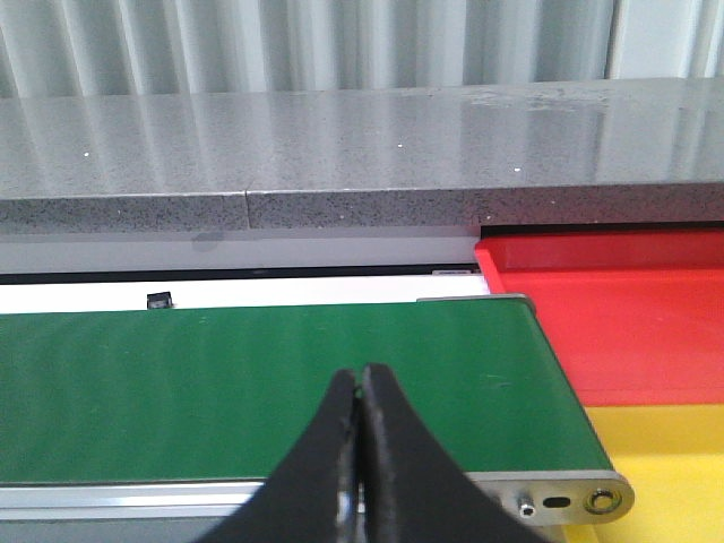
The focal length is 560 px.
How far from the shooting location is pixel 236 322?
1.194 feet

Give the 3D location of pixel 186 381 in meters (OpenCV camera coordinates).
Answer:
(-0.096, 0.068, 0.310)

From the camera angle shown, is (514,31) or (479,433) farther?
(514,31)

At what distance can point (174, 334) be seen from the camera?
1.162 ft

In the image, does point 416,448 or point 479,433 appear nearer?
point 416,448

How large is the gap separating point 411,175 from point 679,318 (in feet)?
0.866

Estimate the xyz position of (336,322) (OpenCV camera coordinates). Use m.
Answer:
(-0.014, 0.042, 0.358)

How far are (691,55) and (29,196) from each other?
1.088 metres

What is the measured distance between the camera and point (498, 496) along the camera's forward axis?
0.790 ft

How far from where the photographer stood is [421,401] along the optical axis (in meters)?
0.288

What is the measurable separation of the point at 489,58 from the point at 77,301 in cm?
86.4

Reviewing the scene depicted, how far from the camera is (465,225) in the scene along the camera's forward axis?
53.4 centimetres

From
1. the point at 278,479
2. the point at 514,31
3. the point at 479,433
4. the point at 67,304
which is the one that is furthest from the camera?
the point at 514,31

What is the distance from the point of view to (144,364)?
32.7 cm

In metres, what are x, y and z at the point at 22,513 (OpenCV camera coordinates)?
(-0.152, 0.115, 0.252)

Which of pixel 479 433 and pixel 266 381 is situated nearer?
pixel 479 433

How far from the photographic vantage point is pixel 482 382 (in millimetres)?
299

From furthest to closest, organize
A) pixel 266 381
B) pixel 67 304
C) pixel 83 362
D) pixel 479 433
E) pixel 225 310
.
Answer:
pixel 67 304, pixel 225 310, pixel 83 362, pixel 266 381, pixel 479 433

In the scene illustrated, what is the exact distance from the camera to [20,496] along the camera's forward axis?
0.251 metres

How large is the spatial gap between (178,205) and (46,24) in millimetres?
810

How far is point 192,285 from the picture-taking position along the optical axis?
56.7cm

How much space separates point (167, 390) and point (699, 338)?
0.391m

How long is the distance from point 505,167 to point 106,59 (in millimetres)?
896
